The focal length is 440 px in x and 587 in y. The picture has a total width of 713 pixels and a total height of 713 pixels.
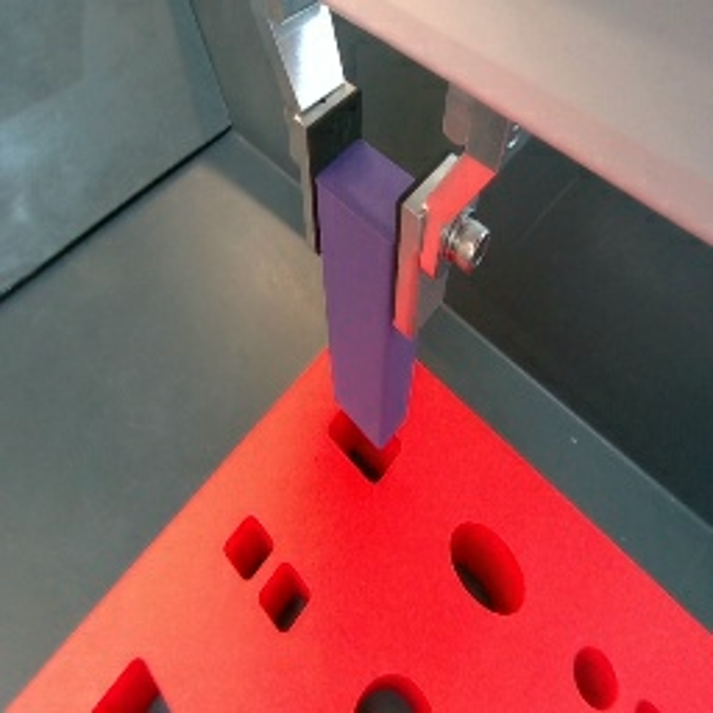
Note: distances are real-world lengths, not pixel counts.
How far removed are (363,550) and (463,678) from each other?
5.8 centimetres

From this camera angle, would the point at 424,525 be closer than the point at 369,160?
No

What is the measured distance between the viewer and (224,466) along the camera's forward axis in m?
0.223

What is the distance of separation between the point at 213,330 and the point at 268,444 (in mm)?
121

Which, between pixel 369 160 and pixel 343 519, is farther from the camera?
pixel 343 519

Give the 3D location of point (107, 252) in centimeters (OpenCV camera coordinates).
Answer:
(-19.9, -6.5, 35.7)

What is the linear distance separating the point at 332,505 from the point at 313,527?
0.013 meters

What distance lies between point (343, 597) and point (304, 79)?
15.9 cm

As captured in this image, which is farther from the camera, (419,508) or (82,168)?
(82,168)

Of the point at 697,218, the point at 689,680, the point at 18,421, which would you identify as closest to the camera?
the point at 697,218

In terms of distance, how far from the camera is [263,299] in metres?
0.335

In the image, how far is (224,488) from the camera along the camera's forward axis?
21.7 cm

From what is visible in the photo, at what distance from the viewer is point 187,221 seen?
0.372 metres

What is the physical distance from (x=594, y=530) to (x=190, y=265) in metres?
0.308

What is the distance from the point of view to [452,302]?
32.8 cm

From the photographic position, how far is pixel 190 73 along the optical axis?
15.97 inches

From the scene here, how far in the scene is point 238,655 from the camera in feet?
0.606

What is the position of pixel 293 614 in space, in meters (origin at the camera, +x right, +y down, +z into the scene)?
(-0.030, 0.105, 0.235)

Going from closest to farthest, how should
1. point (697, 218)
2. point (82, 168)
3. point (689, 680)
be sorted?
point (697, 218)
point (689, 680)
point (82, 168)

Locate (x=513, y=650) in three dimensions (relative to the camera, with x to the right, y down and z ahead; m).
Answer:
(0.071, 0.095, 0.186)

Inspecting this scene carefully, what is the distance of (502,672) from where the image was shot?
183mm

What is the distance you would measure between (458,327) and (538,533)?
142 mm

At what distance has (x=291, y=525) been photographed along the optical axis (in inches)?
8.26
